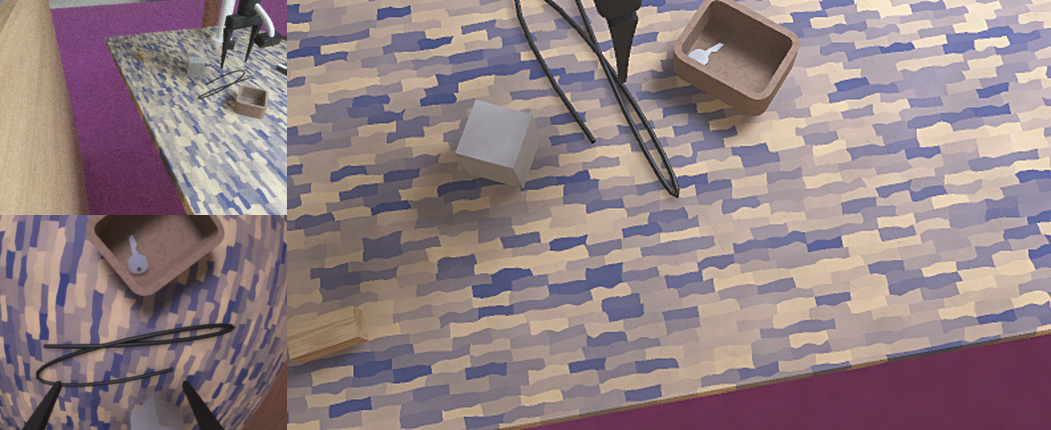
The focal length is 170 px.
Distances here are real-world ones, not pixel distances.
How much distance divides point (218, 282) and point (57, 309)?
0.176 m

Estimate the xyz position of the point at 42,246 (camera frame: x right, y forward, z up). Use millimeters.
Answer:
(-100, 137, 78)

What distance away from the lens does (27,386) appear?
189 millimetres

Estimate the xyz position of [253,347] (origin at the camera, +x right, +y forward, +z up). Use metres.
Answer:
(0.161, 0.210, -0.035)

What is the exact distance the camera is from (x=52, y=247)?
5.48 inches

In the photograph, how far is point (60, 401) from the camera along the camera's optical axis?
203 millimetres

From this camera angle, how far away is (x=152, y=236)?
0.481 ft

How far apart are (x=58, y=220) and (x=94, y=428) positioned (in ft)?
0.966

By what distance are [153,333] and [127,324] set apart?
0.029 meters

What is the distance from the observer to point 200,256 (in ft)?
0.413

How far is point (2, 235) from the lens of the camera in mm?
123

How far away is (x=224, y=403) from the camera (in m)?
0.243

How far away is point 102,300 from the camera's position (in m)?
0.164

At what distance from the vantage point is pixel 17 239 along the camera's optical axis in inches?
5.07

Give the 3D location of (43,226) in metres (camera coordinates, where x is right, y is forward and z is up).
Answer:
(-0.098, 0.130, 0.098)
